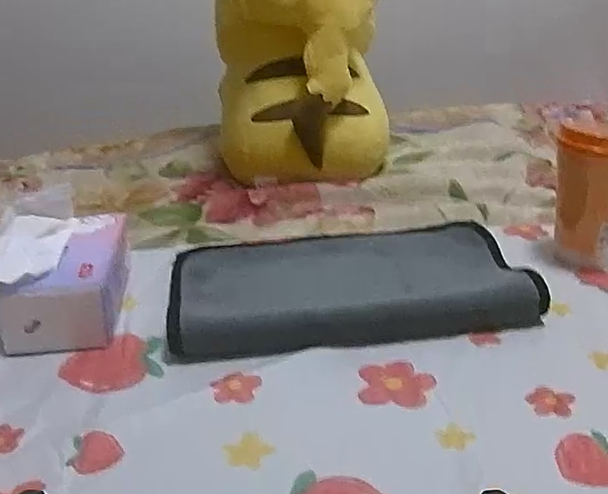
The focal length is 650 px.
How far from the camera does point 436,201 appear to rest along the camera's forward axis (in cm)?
78.8

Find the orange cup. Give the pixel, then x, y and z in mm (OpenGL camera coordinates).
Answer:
[592,191], at (267, 58, -554)

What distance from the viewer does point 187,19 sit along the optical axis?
169.0 cm

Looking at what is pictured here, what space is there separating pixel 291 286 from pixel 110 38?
4.585ft

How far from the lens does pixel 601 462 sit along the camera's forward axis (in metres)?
0.340

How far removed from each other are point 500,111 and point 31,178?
83.9cm

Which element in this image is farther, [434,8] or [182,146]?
[434,8]

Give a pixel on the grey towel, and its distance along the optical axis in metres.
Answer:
[347,287], 0.517 metres

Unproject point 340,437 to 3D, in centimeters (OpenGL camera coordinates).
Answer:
(2.2, -11.3, -37.1)

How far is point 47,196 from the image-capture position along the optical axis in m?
0.533

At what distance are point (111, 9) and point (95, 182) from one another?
92.5 cm

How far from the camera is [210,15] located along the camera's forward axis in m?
1.696

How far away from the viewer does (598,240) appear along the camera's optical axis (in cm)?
57.4

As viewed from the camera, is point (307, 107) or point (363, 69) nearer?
point (307, 107)

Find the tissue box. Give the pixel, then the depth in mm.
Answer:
(58,290), 449 mm

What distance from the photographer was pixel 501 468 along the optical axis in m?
0.341

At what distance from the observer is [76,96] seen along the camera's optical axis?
5.623 feet

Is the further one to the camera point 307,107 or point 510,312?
point 307,107

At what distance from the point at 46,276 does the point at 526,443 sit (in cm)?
35.7

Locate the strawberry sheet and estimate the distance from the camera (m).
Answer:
(347, 441), 0.367 m

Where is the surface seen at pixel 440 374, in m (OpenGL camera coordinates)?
(0.094, -0.086, -0.430)
